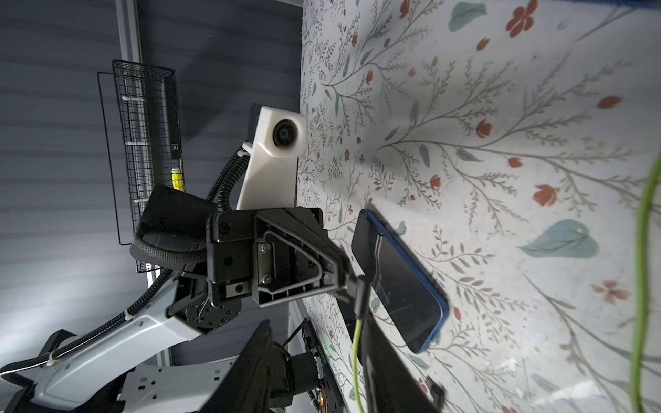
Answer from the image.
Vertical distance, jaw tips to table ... 13.2 cm.
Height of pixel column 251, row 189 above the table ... 15.1 cm.
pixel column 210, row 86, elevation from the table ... 21.1 cm.
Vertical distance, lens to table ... 16.4 cm.
